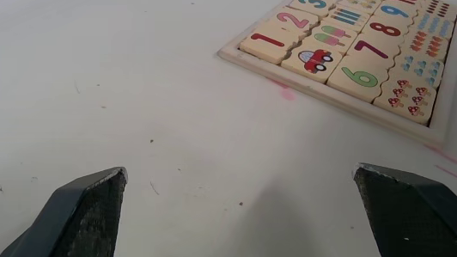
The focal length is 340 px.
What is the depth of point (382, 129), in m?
0.17
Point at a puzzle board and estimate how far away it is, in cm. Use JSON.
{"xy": [368, 46], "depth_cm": 22.3}
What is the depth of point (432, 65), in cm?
21.4
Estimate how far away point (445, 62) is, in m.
0.22
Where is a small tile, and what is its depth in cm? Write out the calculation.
Pixel: (357, 77)
Endpoints: (335, 68), (380, 87)
Span in pixels = sqrt((380 - 335)**2 + (87 - 68)**2) = 49 px
Actual span ~ 2.7 cm
Depth = focal length * actual span / span in pixels = 340 * 2.7 / 49 = 18.7 cm
